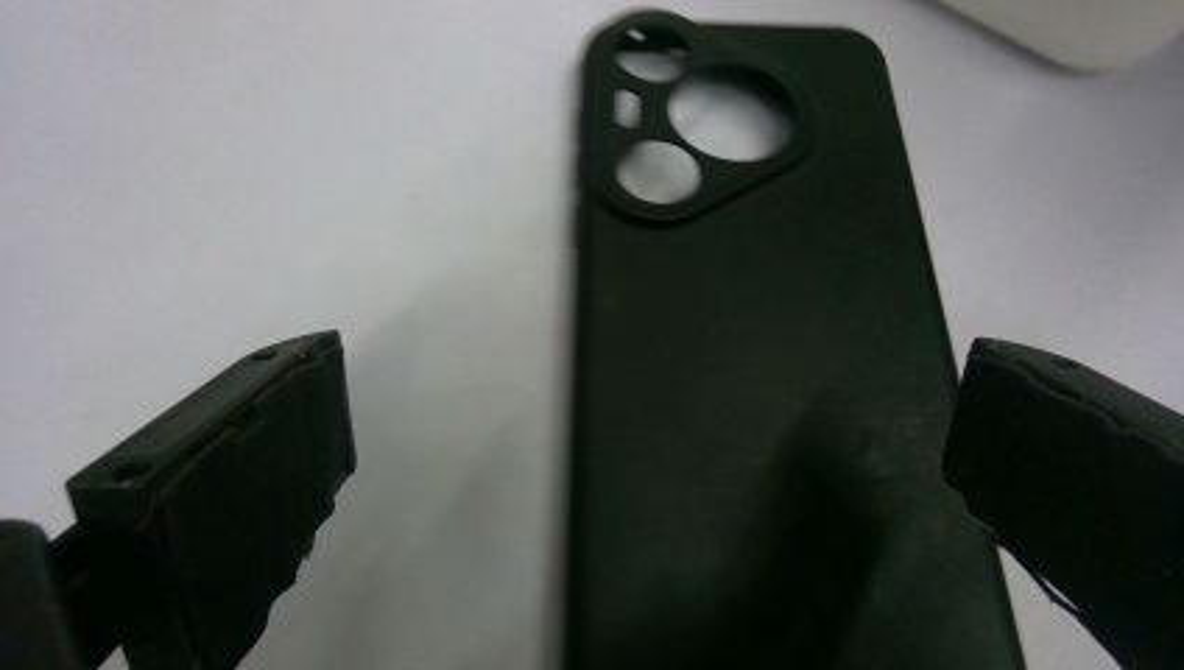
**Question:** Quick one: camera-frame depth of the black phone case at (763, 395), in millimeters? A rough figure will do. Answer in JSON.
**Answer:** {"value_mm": 119}

